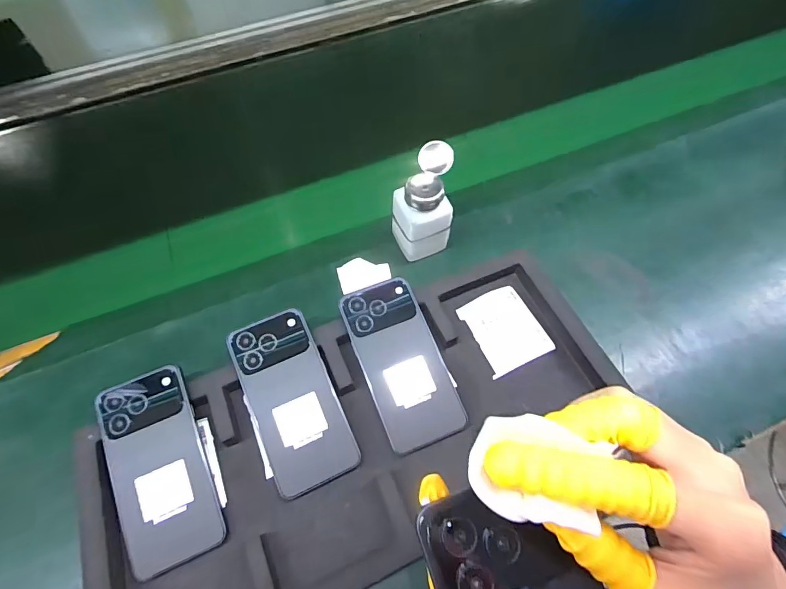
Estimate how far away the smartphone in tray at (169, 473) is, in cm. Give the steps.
Endpoints: (128, 381), (183, 563)
Actual size ≈ 16.4 cm
Size in pixels = √((183 - 128)² + (563 - 381)²) = 190 px
Focal length ≈ 420 px
Depth = focal length × actual size / size in pixels = 420 × 16.4 / 190 = 36.3 cm
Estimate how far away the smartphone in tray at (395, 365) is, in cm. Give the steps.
Endpoints: (372, 285), (433, 442)
Actual size ≈ 16.4 cm
Size in pixels = √((433 - 372)² + (442 - 285)²) = 168 px
Depth = focal length × actual size / size in pixels = 420 × 16.4 / 168 = 41.0 cm
